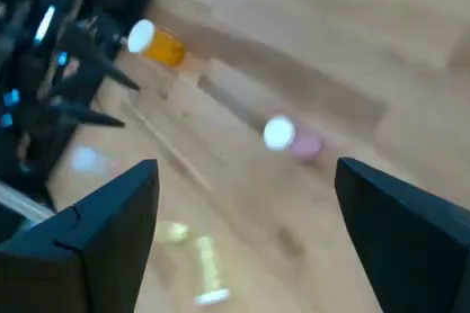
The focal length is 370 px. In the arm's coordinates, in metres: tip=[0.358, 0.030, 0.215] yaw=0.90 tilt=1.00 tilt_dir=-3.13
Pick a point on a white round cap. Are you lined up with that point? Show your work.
White round cap: at (280, 132)
Going straight down, the gripper lands at: (452, 214)
Error right in the picture ≈ -0.097 m
Error up in the picture ≈ 0.067 m
Picture right, in the arm's axes = (cos(yaw), sin(yaw)) = (cos(0.90), sin(0.90)) = (0.622, 0.783)
Picture up, in the arm's axes = (-sin(yaw), cos(yaw)) = (-0.783, 0.622)
Move = error right × picture right + error up × picture up = -0.097 × (0.622, 0.783) + 0.067 × (-0.783, 0.622) = (-0.113, -0.034) m
New position = tip + move = (0.358, 0.030) + (-0.113, -0.034) = (0.245, -0.004) m
Distance to move = √((-0.113)² + (-0.034)²) = 0.118 m
Lined up (within 0.02 m)? 0.118 ≥ 0.02, so no
